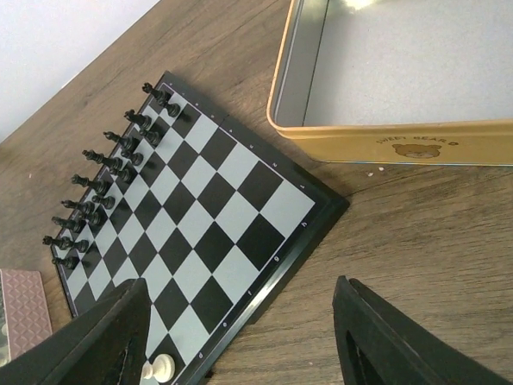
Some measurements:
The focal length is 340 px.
is the pawn at pixel 108,201 left of the jaws
True or false? -> True.
What depth would a depth sensor at the camera report for the checked board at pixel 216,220? Use cm. Number only. -> 28.4
Find the left/right offset of the checked board relative to the tips of the gripper. Use cm. Number only. Positive means right. -> -2.0
how far is the pawn at pixel 108,201 in front of gripper along the direction its pointing
Use cm. Number only. -> 26.3
